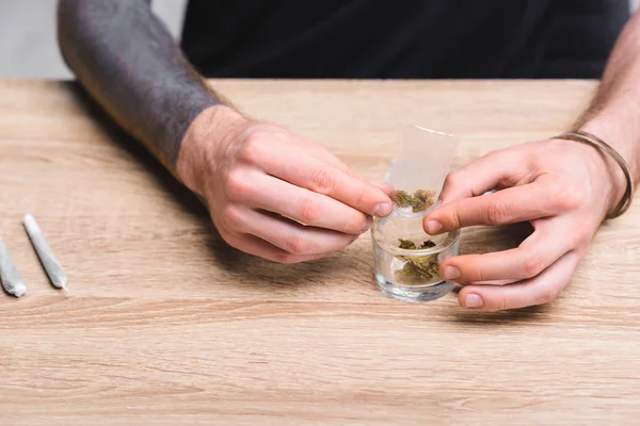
**Teleop here, how wide is the glass cup at (411,262) so I can set the jaws? Use cm. Roughly is fine.**
6

**what length is the green cannabis bud at (414,199)
Use cm. Roughly is fine.**
3

**please estimate depth for the green cannabis bud at (414,199)
Use cm. Roughly is fine.**
75

